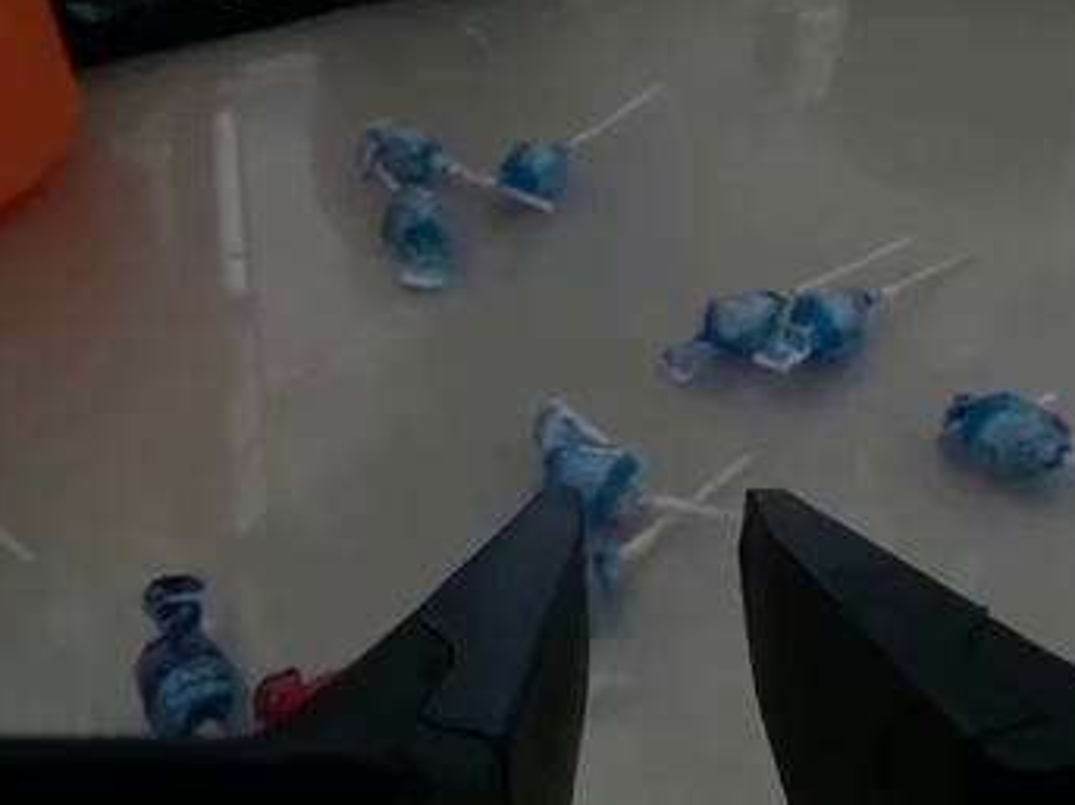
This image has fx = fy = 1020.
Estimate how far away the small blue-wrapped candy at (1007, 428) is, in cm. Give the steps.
Actual size ≈ 2.1 cm
Endpoints: (1007, 393), (1007, 477)
Size in pixels = 477 - 393 = 84 px
Depth = focal length · actual size / size in pixels = 1020 · 2.1 / 84 = 25.5 cm
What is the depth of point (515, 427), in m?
0.288
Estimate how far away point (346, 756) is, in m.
0.035
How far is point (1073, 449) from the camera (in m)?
0.263
